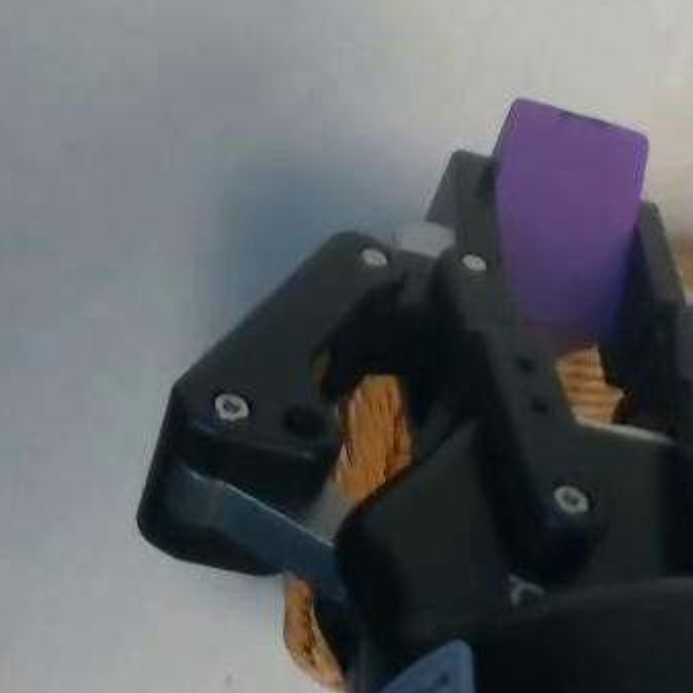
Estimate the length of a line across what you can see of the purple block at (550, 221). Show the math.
Real size ≈ 2.4 cm
Endpoints: (495, 210), (629, 238)
Size in pixels = √((629 - 495)² + (238 - 210)²) = 137 px
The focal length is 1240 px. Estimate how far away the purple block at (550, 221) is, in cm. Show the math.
Distance from the camera = focal length × real size / size in pixels = 1240 × 2.4 / 137 = 21.7 cm
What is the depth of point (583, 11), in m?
0.348
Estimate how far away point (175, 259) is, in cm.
39.8
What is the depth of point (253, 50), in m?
0.354
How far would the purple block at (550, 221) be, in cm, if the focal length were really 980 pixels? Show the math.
Distance from the camera = focal length × real size / size in pixels = 980 × 2.4 / 137 = 17.2 cm
